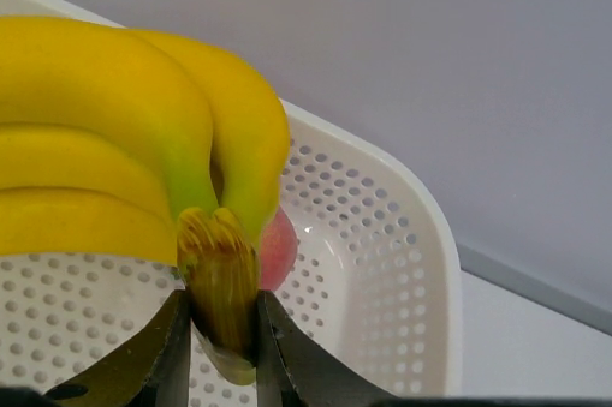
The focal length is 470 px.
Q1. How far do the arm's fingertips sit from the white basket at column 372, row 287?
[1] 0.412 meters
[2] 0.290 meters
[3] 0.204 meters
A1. 3

